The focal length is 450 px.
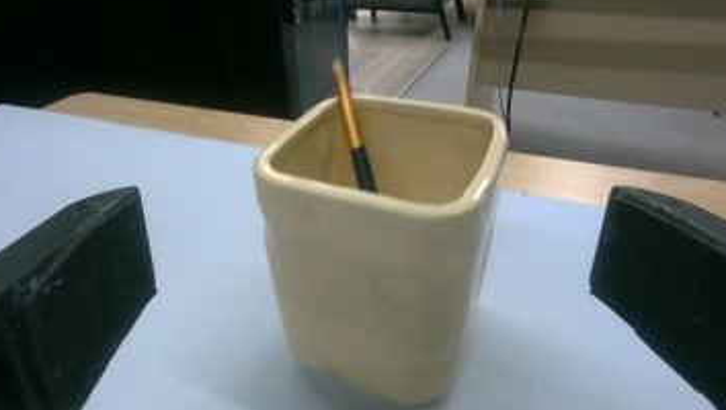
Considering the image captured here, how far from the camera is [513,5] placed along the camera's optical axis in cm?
130.6

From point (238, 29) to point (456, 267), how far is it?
137.1cm

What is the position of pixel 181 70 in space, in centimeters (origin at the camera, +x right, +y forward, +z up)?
(-57.6, 138.8, 42.6)

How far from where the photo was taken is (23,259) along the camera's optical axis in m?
0.060

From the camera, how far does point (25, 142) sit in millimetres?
436

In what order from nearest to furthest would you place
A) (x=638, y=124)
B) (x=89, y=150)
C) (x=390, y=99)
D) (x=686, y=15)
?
(x=390, y=99)
(x=89, y=150)
(x=686, y=15)
(x=638, y=124)

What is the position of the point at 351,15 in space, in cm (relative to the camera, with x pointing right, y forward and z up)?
(-9.8, 377.3, 159.6)

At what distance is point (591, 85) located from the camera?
1330mm

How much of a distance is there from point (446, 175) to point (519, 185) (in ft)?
0.628

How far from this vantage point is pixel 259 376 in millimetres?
213

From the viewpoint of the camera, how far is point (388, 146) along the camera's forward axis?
0.701ft

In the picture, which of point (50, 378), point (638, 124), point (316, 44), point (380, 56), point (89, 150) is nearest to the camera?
point (50, 378)

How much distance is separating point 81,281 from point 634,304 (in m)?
0.096

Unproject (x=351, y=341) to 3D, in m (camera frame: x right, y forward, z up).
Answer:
(-0.005, 0.179, -0.055)

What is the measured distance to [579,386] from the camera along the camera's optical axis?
0.206 m

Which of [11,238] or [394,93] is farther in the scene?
[394,93]

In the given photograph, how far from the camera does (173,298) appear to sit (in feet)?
0.844

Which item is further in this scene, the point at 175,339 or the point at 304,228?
the point at 175,339

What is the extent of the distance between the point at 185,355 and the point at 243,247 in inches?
3.45

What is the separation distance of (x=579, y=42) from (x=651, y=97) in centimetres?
25.3

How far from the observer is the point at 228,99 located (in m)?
1.413

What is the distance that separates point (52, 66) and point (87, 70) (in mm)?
101

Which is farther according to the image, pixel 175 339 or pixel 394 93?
pixel 394 93
